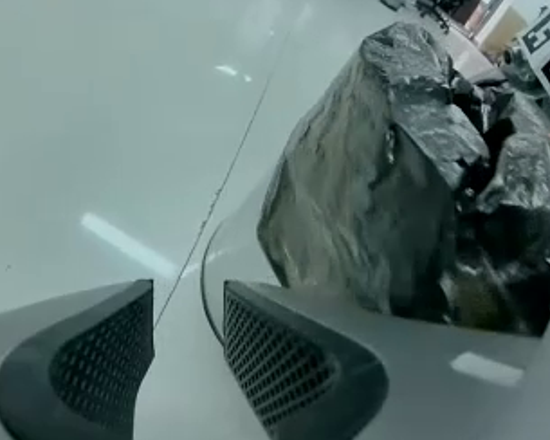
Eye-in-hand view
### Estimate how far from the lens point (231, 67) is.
Roughly 569 mm.

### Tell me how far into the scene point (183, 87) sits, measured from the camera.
The camera is 471 mm from point (183, 87).

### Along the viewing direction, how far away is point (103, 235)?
That's 302 mm.

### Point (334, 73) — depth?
Looks like 787 mm.

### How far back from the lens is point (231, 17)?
698 mm, roughly.

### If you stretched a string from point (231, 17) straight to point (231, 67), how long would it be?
About 303 mm apart.

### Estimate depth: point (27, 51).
Somewhere near 318 mm.

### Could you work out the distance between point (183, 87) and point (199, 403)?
Looks like 518 mm.

